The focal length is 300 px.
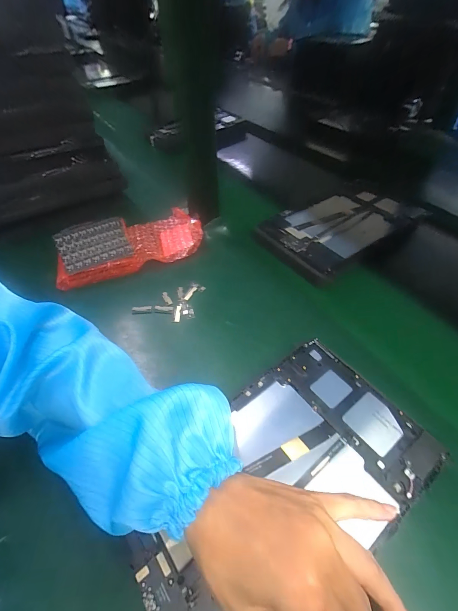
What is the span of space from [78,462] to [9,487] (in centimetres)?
11.6

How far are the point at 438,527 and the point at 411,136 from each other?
86.3 cm

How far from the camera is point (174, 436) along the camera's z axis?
0.204 metres

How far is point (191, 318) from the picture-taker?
0.386 m

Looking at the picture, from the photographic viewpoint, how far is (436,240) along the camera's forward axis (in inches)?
19.24

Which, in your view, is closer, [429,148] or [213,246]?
[213,246]

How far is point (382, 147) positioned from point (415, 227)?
0.443 metres

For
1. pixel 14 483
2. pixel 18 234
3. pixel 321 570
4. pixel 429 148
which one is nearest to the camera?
pixel 321 570

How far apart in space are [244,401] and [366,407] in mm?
112

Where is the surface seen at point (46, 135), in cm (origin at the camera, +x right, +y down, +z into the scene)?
(-27.2, -25.4, 44.4)

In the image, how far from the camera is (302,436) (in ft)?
0.849

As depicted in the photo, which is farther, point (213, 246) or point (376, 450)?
point (213, 246)

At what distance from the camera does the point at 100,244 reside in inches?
17.80

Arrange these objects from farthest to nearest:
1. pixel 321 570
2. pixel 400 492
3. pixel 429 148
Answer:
pixel 429 148, pixel 400 492, pixel 321 570

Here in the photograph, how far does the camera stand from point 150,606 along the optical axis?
0.190 metres

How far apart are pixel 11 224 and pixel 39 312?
0.286 m

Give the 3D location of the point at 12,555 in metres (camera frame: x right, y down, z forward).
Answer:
(-0.167, 0.193, 0.230)

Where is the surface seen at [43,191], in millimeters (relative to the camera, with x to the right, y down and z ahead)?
(-294, -181, 471)

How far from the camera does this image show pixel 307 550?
152 millimetres

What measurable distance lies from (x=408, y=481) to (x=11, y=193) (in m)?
0.600

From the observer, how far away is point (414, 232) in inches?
18.86

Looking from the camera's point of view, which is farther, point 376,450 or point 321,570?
point 376,450

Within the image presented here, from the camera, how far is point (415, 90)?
752mm
